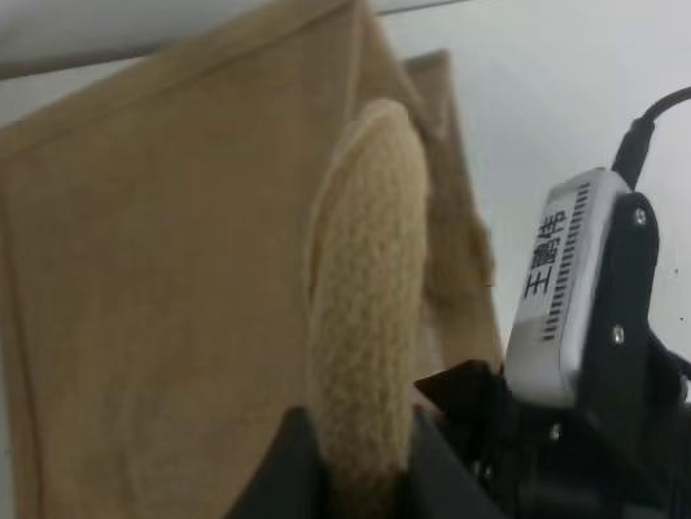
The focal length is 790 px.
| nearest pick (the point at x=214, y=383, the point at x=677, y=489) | the point at x=677, y=489 |
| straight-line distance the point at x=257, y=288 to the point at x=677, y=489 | 22.4 cm |
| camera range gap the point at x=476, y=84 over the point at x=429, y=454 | 48.7 cm |
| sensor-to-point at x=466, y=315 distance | 50.9 cm |
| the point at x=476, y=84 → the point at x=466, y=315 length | 17.9 cm |
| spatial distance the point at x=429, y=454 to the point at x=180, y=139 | 37.5 cm |
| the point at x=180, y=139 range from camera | 44.2 cm |
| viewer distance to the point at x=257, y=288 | 41.6 cm |
